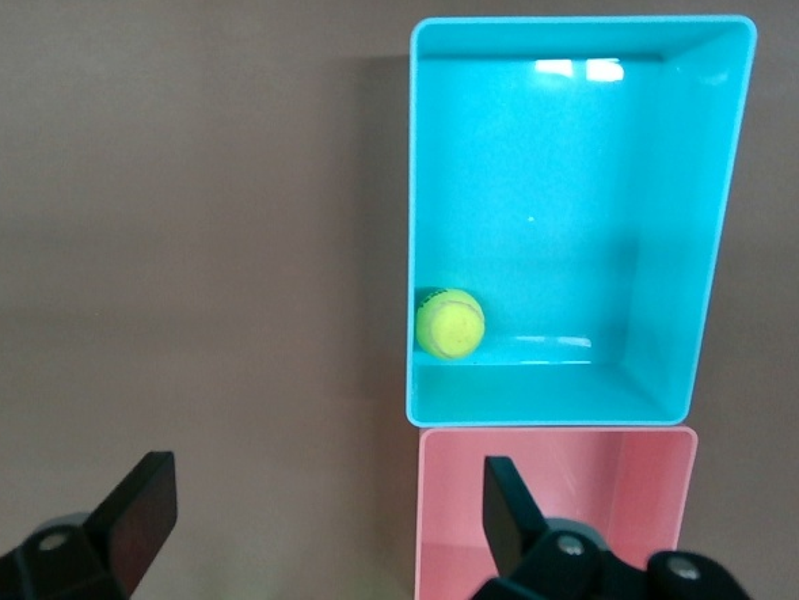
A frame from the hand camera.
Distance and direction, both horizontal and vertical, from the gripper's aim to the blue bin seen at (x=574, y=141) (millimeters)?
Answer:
right: 205, then up: 146
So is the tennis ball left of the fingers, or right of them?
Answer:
right
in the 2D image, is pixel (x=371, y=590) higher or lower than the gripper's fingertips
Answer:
lower
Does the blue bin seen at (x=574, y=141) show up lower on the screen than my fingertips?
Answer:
no
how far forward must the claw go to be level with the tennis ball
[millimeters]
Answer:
309
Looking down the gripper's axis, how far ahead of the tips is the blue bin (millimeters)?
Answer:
339
